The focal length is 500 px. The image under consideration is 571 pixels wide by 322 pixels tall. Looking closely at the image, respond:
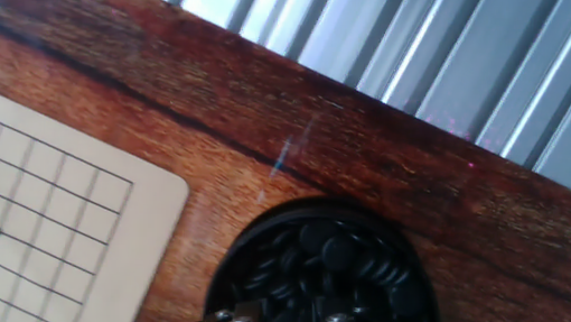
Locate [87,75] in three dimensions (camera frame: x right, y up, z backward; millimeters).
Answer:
(-126, 54, -328)

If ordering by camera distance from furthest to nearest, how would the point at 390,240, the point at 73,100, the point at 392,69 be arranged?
the point at 73,100
the point at 392,69
the point at 390,240

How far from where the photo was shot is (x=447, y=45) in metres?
0.303

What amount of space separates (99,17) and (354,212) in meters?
0.199

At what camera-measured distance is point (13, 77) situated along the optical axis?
1.091 ft

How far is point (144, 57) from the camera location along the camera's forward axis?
0.322m

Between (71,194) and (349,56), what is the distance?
0.658 feet

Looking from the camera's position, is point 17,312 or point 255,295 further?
point 17,312

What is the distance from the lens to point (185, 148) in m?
0.326

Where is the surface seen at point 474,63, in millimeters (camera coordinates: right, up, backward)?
(113, 58, -303)

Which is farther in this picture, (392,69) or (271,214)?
(392,69)

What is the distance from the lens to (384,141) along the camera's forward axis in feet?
1.026

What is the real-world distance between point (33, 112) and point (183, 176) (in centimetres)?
10.5

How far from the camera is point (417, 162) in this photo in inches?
12.29

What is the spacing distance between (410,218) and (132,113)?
0.188 meters

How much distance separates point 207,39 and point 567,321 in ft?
0.937

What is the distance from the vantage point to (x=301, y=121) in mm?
316

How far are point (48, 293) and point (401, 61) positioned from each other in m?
0.276

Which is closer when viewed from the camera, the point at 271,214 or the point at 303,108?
the point at 271,214

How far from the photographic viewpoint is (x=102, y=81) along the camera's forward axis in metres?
0.327

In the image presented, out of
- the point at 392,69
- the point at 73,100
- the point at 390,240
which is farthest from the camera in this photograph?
the point at 73,100

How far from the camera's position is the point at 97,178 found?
333mm

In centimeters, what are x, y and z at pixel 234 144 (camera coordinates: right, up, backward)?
(-3.2, 1.1, -32.2)
